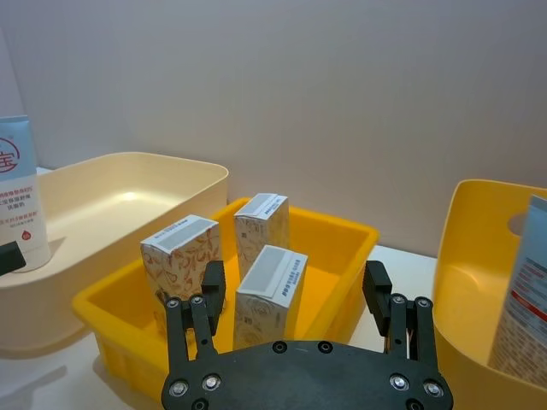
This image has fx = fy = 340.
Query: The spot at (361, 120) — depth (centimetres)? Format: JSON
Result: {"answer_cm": 42.4}
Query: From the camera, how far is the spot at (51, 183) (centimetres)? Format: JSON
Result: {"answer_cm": 49.8}
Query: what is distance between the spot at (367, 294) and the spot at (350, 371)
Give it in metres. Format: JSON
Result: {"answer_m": 0.060}
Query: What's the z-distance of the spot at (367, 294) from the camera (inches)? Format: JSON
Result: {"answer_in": 6.5}
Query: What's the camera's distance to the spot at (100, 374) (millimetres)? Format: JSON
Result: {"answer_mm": 274}
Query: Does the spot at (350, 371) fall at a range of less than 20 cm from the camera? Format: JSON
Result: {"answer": true}
